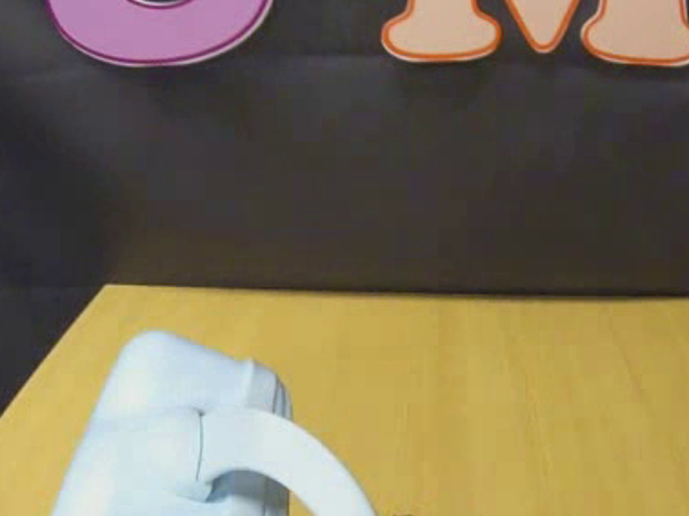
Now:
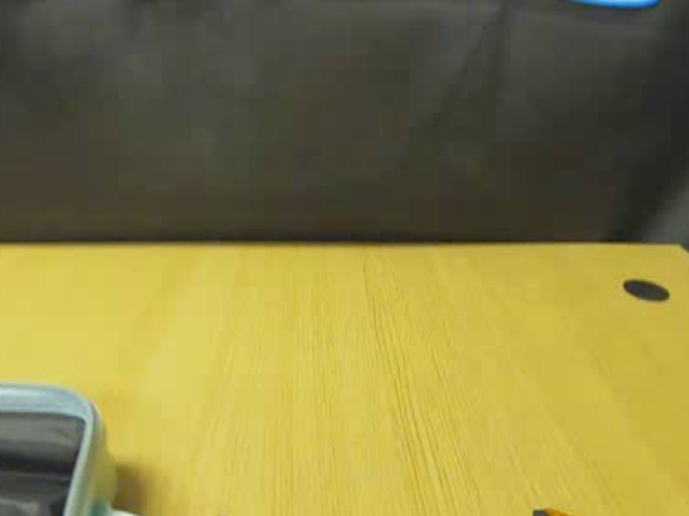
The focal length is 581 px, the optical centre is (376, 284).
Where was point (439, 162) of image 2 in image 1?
[678, 228]
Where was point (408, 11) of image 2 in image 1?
[670, 93]
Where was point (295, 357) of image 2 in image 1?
[593, 432]
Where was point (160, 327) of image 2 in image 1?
[465, 401]
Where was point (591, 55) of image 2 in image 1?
out of view
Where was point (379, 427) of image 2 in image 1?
[672, 499]
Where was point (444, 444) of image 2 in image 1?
out of view
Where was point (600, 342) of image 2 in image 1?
out of view
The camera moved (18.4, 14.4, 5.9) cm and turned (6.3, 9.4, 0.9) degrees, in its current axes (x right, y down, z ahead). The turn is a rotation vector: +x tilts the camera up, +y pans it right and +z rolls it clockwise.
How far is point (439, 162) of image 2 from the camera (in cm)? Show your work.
In image 1: (678, 228)
Lens distortion: too large to triangulate
Estimated depth ~ 62.5 cm
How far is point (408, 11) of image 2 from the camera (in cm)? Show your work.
In image 1: (670, 93)
Lens distortion: too large to triangulate
Estimated depth ~ 53.7 cm
